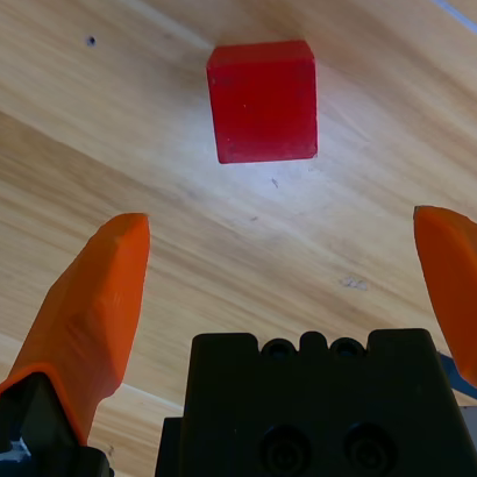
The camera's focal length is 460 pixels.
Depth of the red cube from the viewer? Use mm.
169

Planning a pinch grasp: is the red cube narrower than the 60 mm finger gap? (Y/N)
Y

